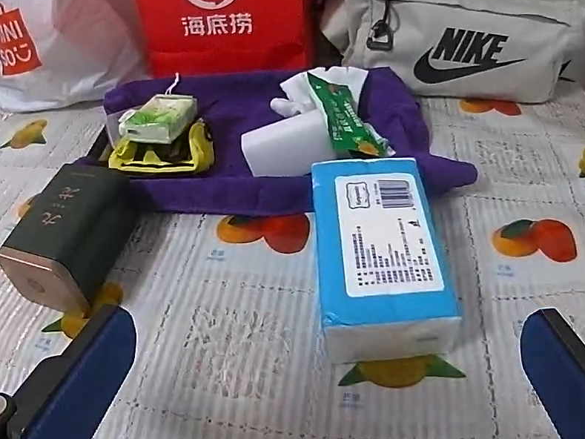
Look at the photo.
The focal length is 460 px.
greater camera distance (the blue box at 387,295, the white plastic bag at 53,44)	the white plastic bag
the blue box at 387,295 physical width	9 centimeters
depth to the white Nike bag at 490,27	51 centimeters
